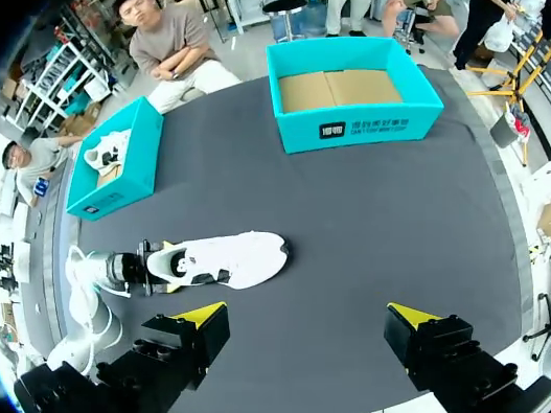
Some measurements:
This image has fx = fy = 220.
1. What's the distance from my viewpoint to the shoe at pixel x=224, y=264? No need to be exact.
Roughly 40 cm.
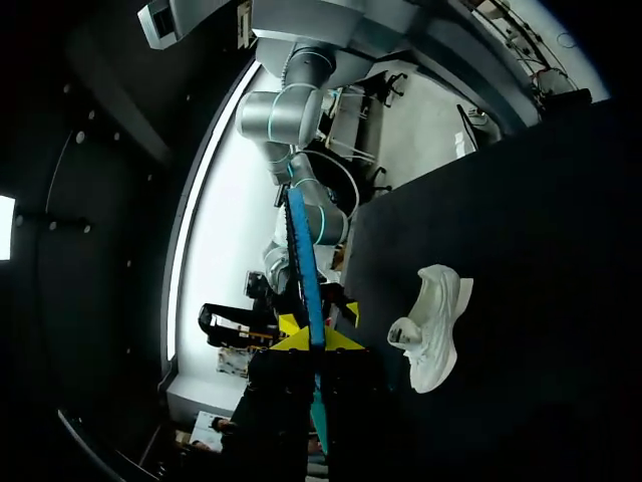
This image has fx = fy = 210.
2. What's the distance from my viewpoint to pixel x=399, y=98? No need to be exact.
Roughly 236 cm.
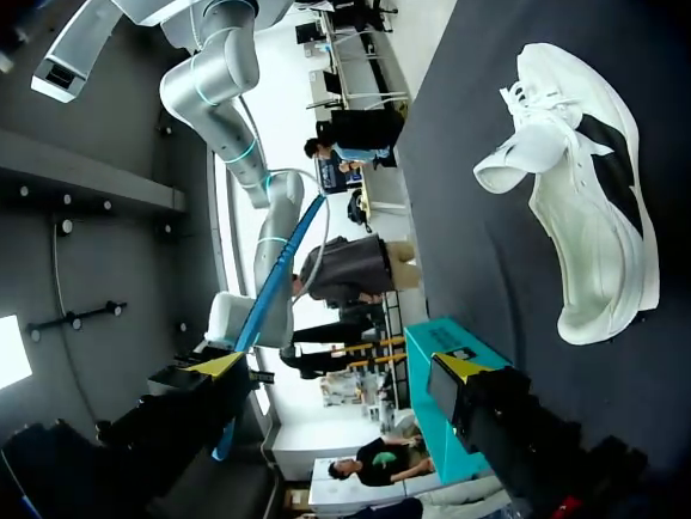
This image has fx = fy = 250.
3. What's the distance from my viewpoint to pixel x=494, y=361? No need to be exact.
Roughly 40 cm.
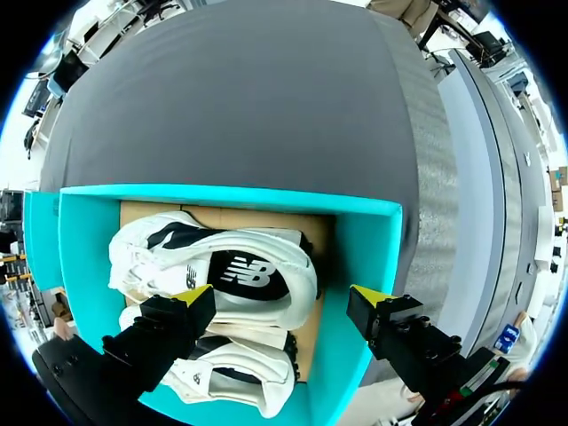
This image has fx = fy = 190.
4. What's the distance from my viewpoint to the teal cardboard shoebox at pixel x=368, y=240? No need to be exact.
Roughly 13 cm.
